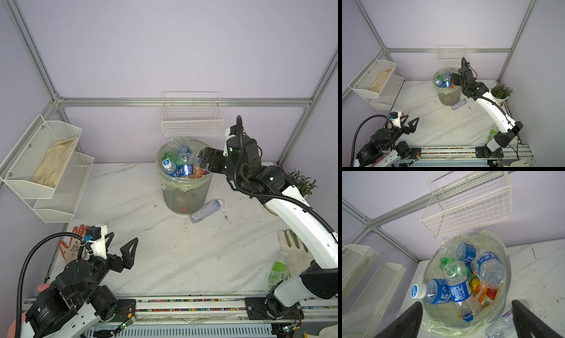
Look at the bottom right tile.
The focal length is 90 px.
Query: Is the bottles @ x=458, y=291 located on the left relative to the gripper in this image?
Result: Yes
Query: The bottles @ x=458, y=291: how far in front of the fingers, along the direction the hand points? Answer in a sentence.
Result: To be level with the bottles @ x=458, y=291, the gripper must still advance 10.4 centimeters.
